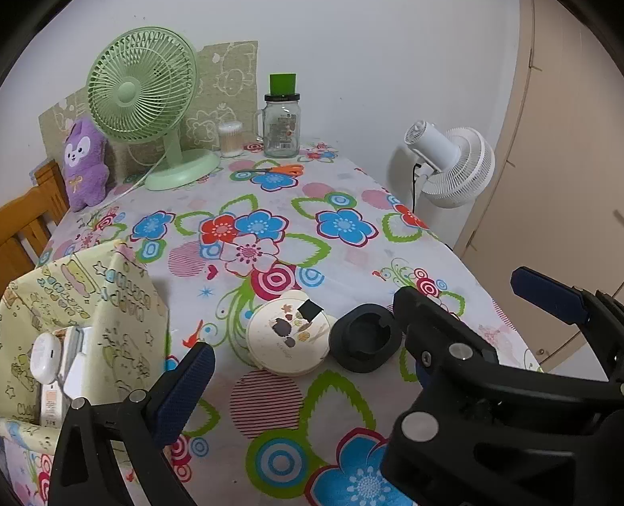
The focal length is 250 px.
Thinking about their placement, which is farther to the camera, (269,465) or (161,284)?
(161,284)

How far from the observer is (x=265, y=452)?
0.424 feet

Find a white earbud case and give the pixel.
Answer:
[48, 355]

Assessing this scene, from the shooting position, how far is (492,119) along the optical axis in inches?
29.45

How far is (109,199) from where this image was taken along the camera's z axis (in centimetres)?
39.5

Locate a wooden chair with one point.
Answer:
(20, 223)

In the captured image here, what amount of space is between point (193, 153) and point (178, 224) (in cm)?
26.1

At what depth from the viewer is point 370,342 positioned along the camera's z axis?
18.7 centimetres

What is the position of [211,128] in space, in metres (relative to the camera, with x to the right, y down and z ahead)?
(-0.245, -0.312, 0.515)

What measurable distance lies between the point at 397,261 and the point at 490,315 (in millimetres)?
133

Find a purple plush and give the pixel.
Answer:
(84, 163)

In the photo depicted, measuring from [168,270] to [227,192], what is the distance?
180 millimetres

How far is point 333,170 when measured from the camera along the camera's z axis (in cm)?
45.9

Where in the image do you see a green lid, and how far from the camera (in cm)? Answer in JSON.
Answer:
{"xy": [283, 84], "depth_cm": 39.7}

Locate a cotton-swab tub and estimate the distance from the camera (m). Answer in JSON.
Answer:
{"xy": [231, 139], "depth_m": 0.484}

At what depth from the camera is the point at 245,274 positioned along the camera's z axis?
25.2 cm

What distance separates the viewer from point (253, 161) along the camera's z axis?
0.487m

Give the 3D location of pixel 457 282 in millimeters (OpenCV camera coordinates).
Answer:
(176, 33, 258)

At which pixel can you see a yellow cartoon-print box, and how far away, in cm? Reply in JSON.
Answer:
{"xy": [124, 315], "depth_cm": 12.4}

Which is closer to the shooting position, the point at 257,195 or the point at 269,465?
the point at 269,465

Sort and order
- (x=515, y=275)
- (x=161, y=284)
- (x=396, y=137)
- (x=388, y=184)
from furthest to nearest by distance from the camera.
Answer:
(x=388, y=184) → (x=396, y=137) → (x=161, y=284) → (x=515, y=275)

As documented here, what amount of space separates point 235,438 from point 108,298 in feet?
0.431

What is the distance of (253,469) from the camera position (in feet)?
0.388
